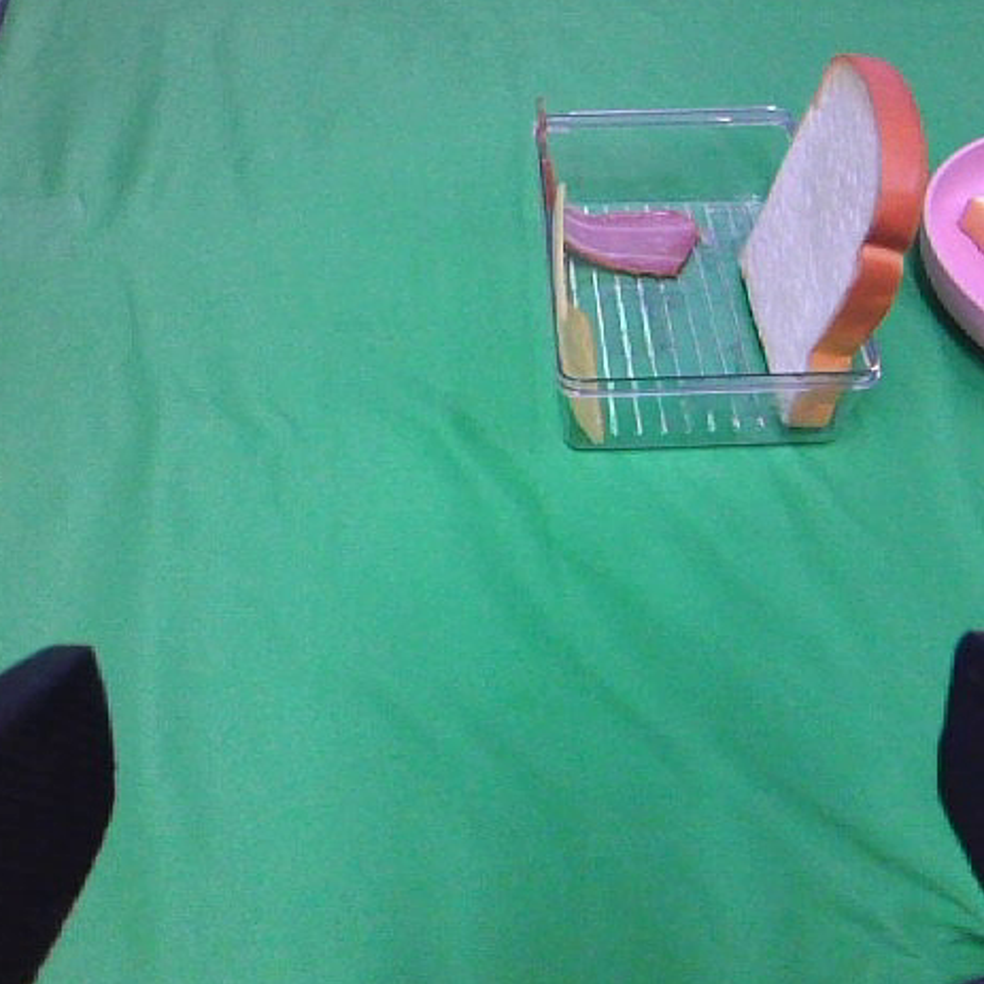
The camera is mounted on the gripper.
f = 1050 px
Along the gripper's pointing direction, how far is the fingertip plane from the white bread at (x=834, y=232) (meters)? I'd say 0.318 meters.
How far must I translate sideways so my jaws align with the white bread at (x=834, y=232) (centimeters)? Roughly 12.8 centimeters to the right for the white bread at (x=834, y=232).
